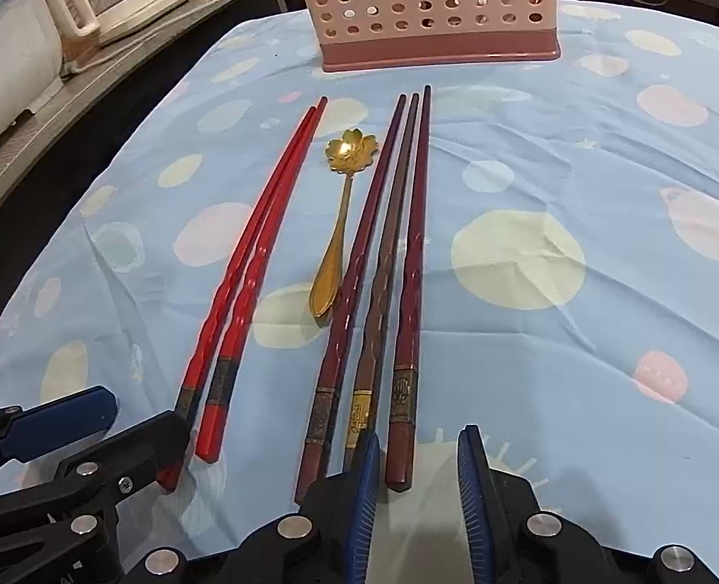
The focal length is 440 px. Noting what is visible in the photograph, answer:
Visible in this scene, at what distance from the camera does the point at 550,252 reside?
6.27 inches

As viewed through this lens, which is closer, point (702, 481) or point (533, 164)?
point (702, 481)

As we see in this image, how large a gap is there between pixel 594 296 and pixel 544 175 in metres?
0.071

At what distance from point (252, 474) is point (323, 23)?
31.0 cm

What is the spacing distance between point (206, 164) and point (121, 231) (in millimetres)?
70

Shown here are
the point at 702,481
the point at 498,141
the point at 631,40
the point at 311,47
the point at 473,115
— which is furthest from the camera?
the point at 311,47

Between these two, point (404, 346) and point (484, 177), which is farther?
point (484, 177)

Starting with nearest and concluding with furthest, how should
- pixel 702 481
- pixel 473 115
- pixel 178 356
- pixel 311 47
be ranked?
pixel 702 481 < pixel 178 356 < pixel 473 115 < pixel 311 47

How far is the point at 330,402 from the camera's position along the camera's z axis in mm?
143

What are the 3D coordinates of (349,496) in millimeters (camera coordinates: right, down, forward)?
(-3, 42, 84)

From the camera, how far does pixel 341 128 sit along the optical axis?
9.99 inches

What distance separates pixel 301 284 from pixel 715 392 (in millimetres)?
164

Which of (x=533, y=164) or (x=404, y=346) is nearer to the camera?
(x=404, y=346)

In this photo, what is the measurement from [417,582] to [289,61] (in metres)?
0.398

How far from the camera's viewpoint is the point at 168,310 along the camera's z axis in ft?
0.645

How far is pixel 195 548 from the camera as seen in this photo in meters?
0.125

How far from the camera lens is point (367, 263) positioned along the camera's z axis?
0.181m

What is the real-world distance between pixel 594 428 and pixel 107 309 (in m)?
0.233

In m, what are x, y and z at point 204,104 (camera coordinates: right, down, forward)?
(-0.141, -0.167, 0.350)

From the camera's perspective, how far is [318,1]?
0.280m

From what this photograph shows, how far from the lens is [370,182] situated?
0.701 ft

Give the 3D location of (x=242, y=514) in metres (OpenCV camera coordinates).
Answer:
(-0.041, 0.072, 0.130)

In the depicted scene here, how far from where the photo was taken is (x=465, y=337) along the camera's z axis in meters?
0.148
